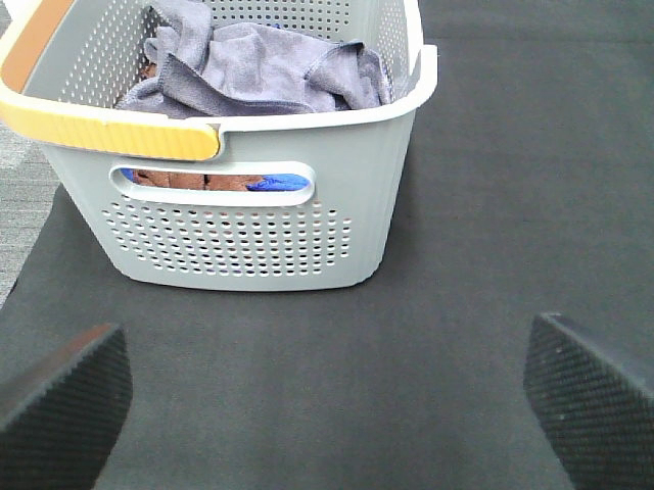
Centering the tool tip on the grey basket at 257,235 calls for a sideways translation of four centimetres to the left.
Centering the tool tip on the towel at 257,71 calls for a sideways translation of six centimetres to the left.
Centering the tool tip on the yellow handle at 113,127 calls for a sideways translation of eleven centimetres to the left.
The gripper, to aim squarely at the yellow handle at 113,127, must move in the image up.
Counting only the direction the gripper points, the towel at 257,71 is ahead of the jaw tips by forty-one centimetres.
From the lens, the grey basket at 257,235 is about thirty-four centimetres away.
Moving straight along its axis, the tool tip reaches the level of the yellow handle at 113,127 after sixteen centimetres.
